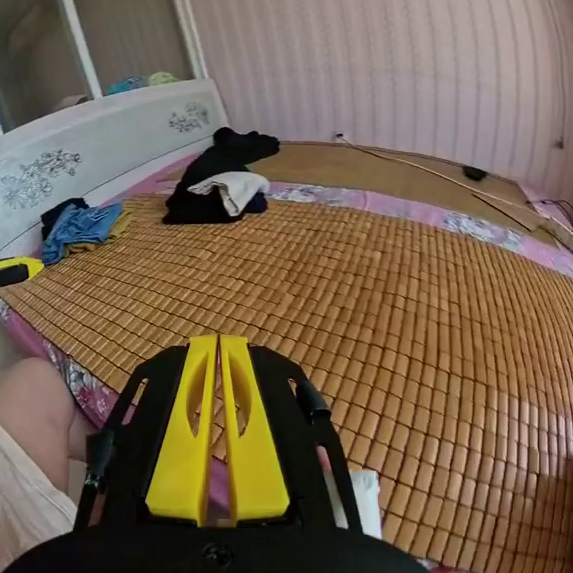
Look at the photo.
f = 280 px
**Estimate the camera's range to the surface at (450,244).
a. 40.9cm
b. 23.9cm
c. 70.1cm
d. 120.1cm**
c

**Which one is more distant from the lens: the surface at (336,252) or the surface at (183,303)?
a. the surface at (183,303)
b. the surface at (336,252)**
b

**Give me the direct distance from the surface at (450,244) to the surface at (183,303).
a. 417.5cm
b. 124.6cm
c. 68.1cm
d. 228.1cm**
c

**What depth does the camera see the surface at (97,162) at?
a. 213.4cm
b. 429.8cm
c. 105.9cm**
c

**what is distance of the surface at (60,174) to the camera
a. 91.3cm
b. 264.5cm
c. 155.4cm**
a

